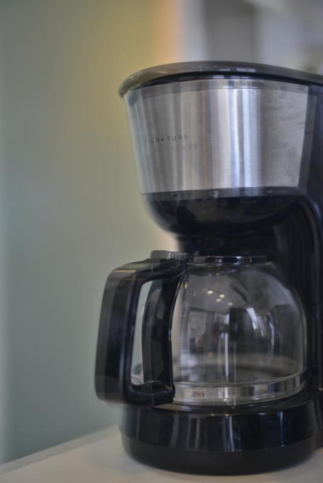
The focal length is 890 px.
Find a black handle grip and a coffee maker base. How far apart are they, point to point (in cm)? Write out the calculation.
Black handle grip: at (125, 331), depth ≈ 71.2 cm
Coffee maker base: at (218, 457), depth ≈ 74.7 cm
Gap in the image plane ≈ 13.4 cm
Depth gap = 74.7 - 71.2 = 3.5 cm
Total distance = √(gap in the image plane² + depth gap²) = √(13.4² + 3.5²) = 13.8 cm
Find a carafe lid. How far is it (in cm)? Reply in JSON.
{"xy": [209, 258], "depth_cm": 80.3}
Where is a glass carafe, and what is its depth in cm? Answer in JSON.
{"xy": [203, 331], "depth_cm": 80.6}
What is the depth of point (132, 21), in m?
1.024
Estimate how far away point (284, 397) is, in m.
0.783
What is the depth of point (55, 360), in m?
0.979
